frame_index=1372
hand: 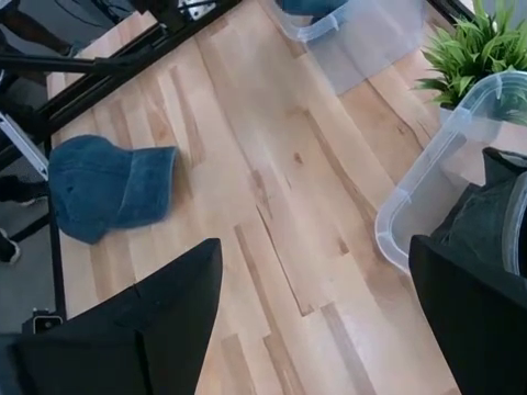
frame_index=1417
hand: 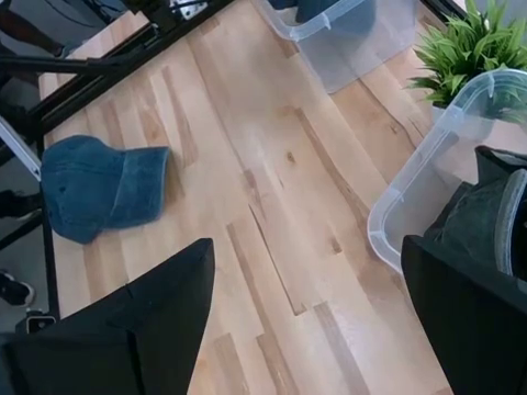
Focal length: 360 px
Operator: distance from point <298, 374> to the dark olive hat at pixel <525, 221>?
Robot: ~287 mm
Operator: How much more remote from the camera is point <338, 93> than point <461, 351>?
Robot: ~439 mm
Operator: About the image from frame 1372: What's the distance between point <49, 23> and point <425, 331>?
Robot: ~2206 mm
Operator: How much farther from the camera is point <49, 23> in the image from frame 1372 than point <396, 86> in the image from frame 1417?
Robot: 1383 mm
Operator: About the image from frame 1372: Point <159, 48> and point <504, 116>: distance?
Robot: ~621 mm
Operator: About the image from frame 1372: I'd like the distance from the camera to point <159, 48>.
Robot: ~715 mm
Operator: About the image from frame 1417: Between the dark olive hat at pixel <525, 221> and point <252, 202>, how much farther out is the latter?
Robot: ~244 mm
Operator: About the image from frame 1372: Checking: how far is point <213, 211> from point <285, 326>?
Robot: ~201 mm
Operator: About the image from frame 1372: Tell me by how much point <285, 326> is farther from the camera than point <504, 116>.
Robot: ~112 mm
